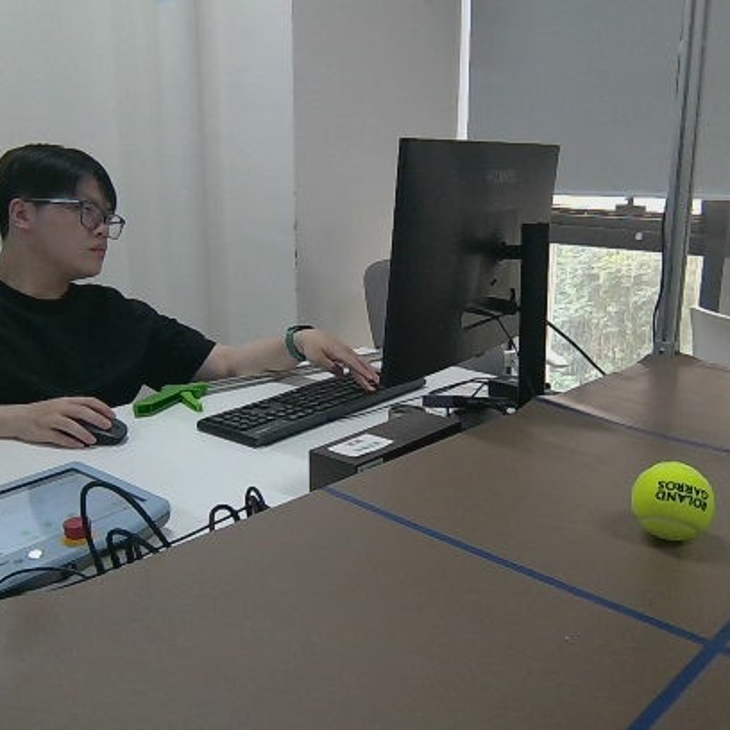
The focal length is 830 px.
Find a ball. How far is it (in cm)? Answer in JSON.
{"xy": [673, 498], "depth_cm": 71.0}
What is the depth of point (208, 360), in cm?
161.9
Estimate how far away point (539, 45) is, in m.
2.783
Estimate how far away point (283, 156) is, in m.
2.407
